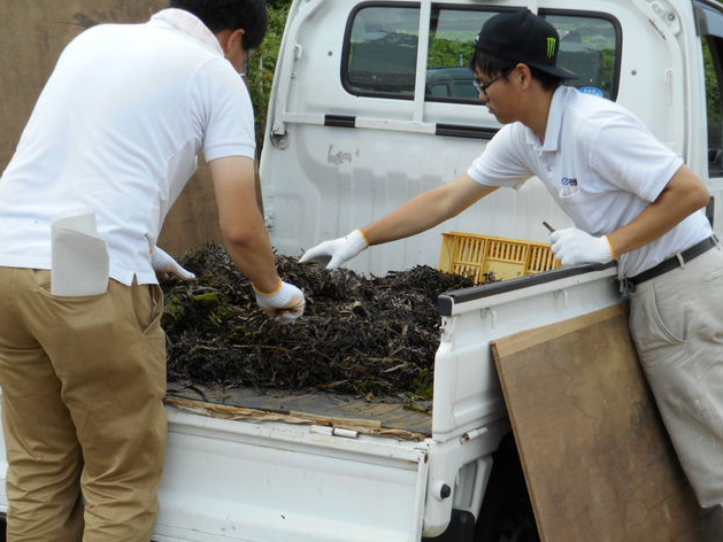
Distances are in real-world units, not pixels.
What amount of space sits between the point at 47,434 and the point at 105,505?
0.28 m

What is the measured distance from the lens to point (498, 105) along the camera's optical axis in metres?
3.53

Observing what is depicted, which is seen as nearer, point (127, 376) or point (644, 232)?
point (127, 376)

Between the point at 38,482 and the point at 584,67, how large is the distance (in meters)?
2.95

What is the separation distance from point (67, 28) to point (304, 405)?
8.32ft

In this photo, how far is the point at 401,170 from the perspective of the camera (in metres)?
4.93

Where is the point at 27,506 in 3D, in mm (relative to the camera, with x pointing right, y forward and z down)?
(-970, 2976, 685)

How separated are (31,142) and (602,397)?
184 cm

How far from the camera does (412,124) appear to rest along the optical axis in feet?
15.9

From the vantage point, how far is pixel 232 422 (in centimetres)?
290

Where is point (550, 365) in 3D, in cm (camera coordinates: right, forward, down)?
(54, 296, 27)

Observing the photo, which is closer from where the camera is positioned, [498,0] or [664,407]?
[664,407]

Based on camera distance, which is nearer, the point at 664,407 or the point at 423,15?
the point at 664,407

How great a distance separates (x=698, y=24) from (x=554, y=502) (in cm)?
257

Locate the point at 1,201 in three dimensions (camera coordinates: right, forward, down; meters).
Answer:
(-1.00, 2.86, -0.19)

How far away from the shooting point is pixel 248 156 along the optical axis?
9.59 feet

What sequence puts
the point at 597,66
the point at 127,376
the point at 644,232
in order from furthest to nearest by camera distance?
the point at 597,66 > the point at 644,232 > the point at 127,376

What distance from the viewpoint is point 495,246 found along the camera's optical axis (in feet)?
15.2

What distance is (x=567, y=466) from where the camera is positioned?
2.89m

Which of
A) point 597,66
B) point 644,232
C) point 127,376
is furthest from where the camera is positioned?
point 597,66

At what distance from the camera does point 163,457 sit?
297 centimetres

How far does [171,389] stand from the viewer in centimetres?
316

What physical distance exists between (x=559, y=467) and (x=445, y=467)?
37 cm
